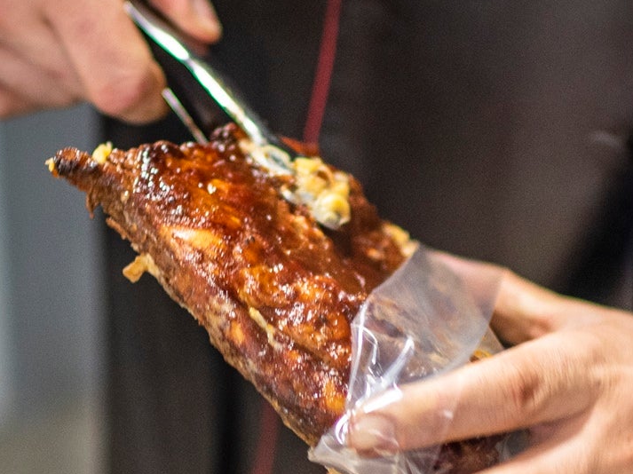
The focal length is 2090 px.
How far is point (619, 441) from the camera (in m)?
0.65
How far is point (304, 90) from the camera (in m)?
0.92
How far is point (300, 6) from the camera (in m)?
0.92
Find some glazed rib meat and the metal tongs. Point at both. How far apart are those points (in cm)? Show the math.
Glazed rib meat: at (260, 266), depth ≈ 67.6 cm
Metal tongs: at (209, 92), depth ≈ 75.8 cm
Offset across the image ≈ 7.2 cm
Depth offset = 75.8 − 67.6 = 8.2 cm
Distance = √(offset across the image² + depth offset²) = √(7.2² + 8.2²) = 10.9 cm
